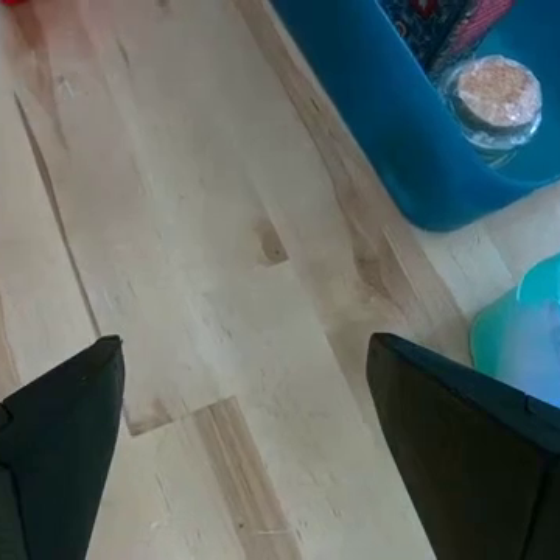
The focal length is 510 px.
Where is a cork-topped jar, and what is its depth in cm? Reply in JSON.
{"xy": [490, 87], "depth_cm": 17.5}
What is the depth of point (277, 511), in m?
0.192
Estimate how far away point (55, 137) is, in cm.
23.3
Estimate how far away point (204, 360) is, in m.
0.207
